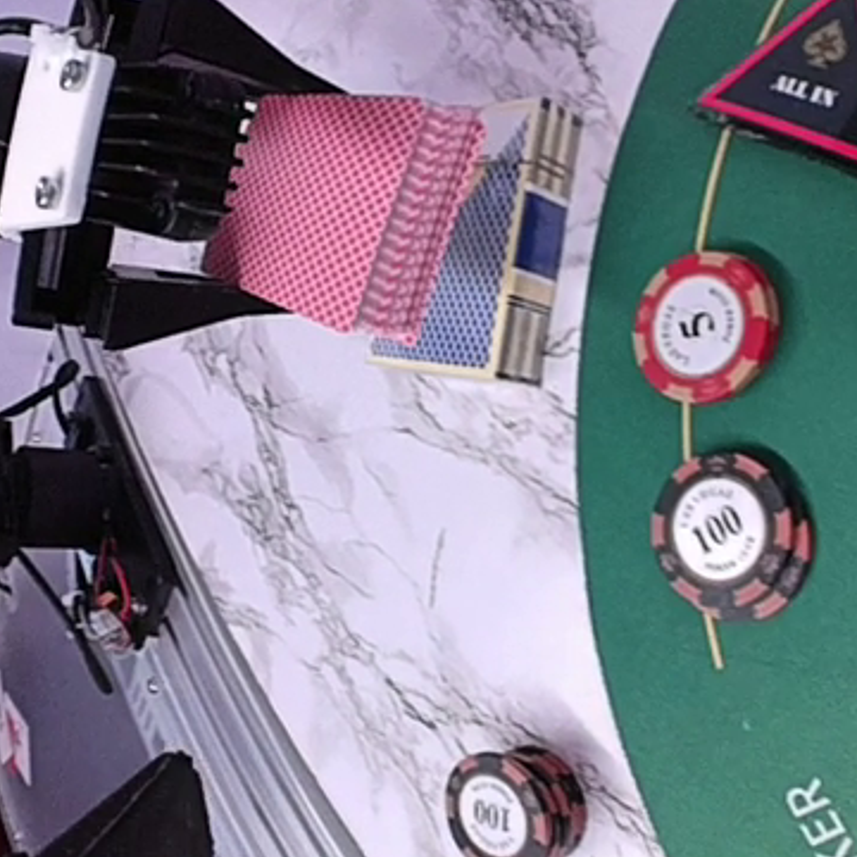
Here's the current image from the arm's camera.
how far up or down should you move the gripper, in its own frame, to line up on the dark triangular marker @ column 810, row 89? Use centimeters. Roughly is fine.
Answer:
7 up
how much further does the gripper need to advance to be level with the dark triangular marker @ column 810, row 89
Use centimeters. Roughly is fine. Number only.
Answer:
15
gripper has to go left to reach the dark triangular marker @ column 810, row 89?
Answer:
no
